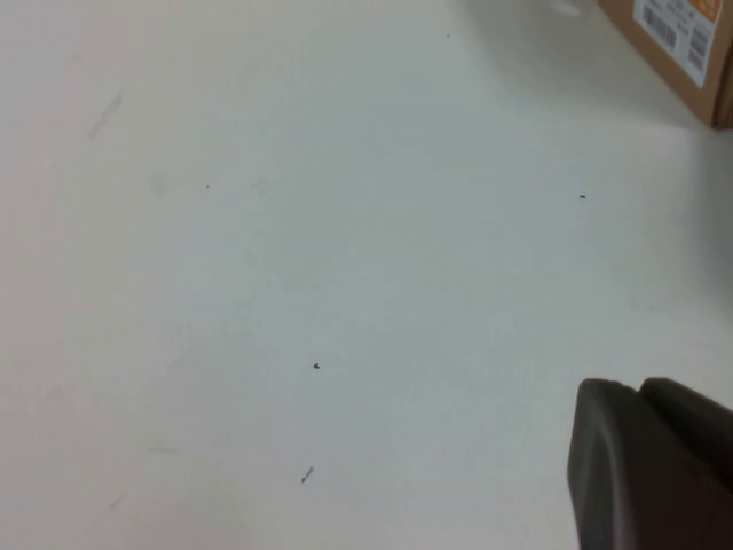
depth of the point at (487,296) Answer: 29.6 cm
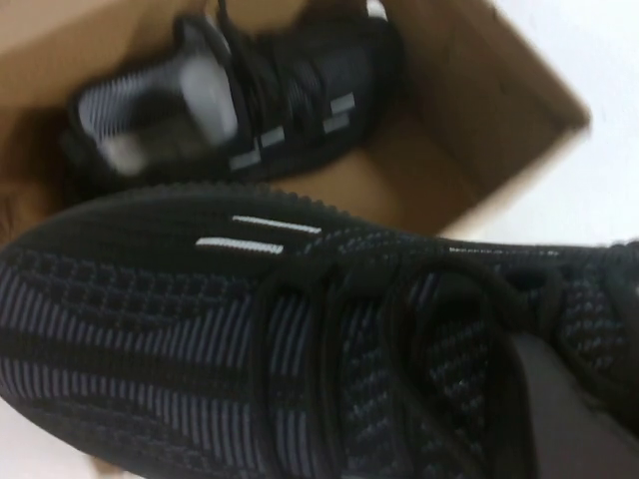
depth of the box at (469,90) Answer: 38.3 cm
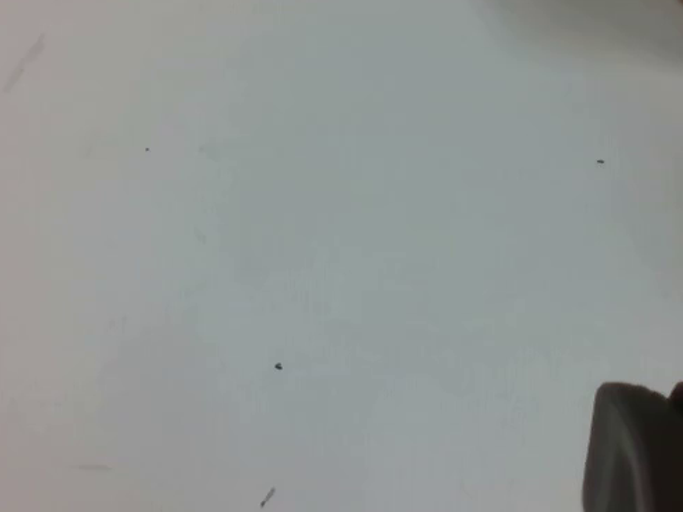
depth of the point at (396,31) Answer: 43.2 cm
